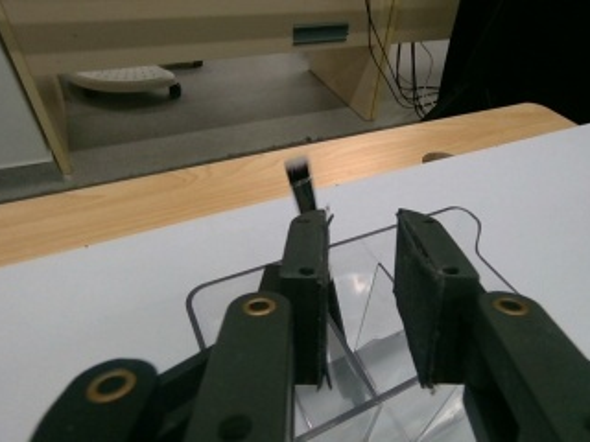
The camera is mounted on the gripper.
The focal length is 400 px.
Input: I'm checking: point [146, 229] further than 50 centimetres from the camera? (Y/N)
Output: N
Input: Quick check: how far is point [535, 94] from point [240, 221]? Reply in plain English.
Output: The vector from point [535, 94] to point [240, 221] has a length of 143.9 centimetres.
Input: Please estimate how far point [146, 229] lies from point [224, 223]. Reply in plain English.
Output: The actual distance between point [146, 229] and point [224, 223] is close to 6.8 centimetres.
